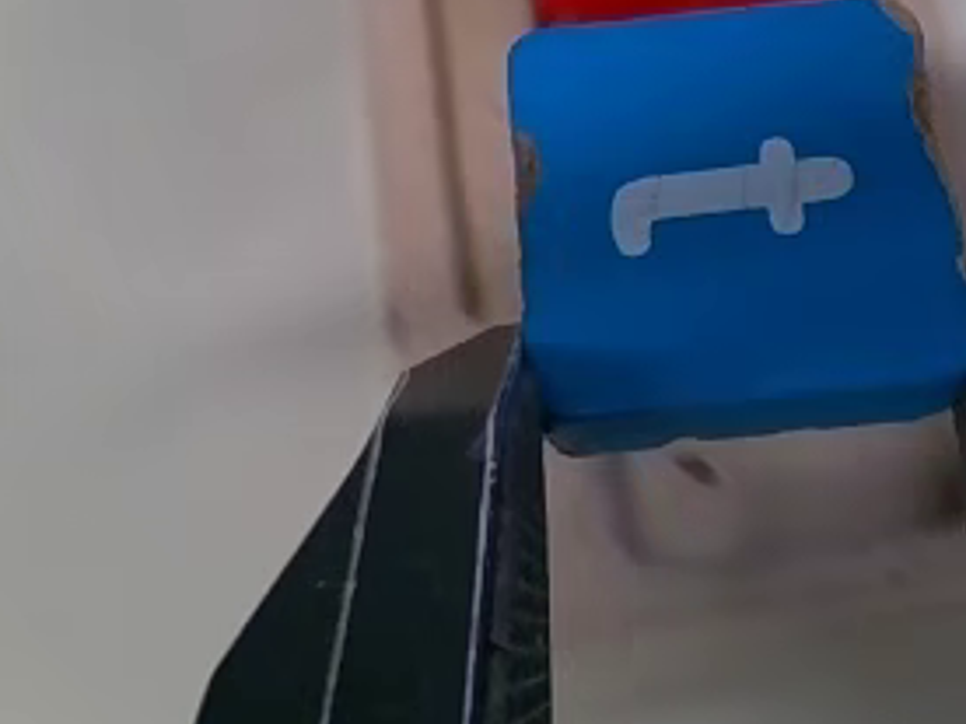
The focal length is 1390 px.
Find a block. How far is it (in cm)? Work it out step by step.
Location: (740, 232)
Edges: (524, 246), (945, 200)
Apparent span = √((945 - 524)² + (246 - 200)²) = 424 px
Actual span ≈ 3.1 cm
Distance from the camera = focal length × actual span / apparent span = 1390 × 3.1 / 424 = 10.2 cm
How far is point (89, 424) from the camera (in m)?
0.127
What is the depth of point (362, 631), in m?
0.066
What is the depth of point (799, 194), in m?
0.102
